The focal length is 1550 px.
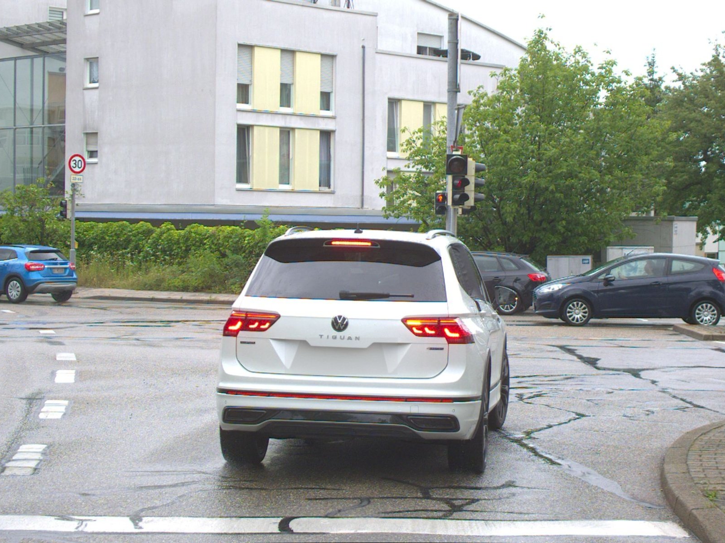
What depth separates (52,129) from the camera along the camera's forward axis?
216 ft

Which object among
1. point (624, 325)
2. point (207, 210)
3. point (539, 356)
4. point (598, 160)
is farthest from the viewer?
point (207, 210)

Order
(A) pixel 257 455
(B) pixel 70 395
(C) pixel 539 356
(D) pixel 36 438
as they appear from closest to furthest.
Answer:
1. (A) pixel 257 455
2. (D) pixel 36 438
3. (B) pixel 70 395
4. (C) pixel 539 356

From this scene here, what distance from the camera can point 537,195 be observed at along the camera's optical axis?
127 feet

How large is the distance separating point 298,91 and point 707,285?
28.4 meters

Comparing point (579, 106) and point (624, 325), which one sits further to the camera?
point (579, 106)

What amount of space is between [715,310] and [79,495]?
2233 cm

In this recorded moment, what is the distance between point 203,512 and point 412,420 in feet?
4.63

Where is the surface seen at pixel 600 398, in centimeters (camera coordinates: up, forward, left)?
(-135, 1662, -255)

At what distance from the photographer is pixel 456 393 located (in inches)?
376

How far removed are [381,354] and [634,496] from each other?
74.9 inches

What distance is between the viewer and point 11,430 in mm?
12382

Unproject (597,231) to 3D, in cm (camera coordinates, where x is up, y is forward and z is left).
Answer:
(103, 3986, -605)

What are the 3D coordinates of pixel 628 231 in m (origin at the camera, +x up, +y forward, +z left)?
(1.10, 42.98, -7.37)

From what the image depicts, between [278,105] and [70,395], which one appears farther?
[278,105]

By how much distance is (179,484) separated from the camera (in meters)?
10.1

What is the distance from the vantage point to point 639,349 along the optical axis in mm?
24169

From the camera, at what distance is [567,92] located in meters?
39.4

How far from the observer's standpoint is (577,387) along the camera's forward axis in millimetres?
17687

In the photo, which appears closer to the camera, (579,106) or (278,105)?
(579,106)

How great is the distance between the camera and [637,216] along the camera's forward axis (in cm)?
4144

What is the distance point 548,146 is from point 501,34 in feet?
98.3

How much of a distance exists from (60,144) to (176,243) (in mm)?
20896
